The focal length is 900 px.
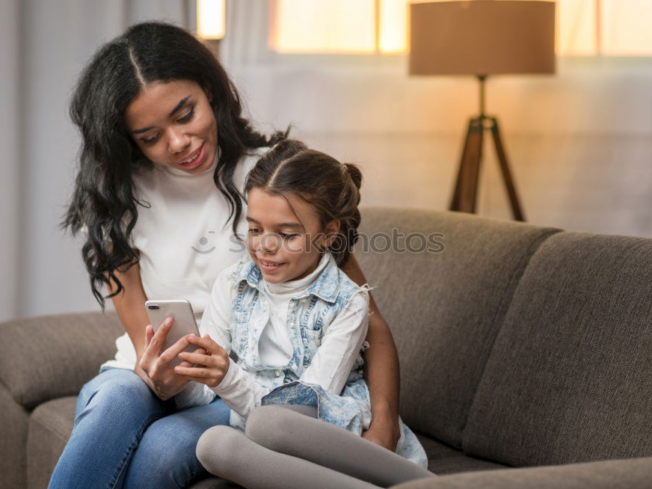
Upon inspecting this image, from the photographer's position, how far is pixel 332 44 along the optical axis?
11.2 feet

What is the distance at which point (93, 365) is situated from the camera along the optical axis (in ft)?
6.95

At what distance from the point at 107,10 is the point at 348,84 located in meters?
0.92

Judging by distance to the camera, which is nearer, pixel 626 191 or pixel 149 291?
pixel 149 291

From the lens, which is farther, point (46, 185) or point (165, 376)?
point (46, 185)

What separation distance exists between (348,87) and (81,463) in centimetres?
222

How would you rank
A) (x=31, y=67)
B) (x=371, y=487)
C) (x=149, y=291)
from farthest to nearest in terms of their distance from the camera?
1. (x=31, y=67)
2. (x=149, y=291)
3. (x=371, y=487)

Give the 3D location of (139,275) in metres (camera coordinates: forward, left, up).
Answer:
(1.77, 0.37, -0.06)

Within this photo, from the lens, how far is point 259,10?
130 inches

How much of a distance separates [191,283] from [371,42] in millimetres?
1934

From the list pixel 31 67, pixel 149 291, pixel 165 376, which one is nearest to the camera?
pixel 165 376

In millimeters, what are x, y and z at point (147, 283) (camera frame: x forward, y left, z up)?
(1750, 346, -75)

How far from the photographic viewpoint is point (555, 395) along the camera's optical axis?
155 centimetres

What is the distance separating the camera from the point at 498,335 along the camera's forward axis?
5.64 ft

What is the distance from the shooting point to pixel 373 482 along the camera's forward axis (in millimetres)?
1291

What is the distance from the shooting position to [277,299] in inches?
62.1

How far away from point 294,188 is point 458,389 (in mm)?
552

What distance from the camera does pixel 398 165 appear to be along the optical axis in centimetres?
348

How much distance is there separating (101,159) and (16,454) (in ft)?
2.72

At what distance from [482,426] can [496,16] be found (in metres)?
1.69

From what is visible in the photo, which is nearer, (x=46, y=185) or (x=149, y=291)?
(x=149, y=291)

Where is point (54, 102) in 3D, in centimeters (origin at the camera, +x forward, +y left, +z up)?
(319, 96, 50)

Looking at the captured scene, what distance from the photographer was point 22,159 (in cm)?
320
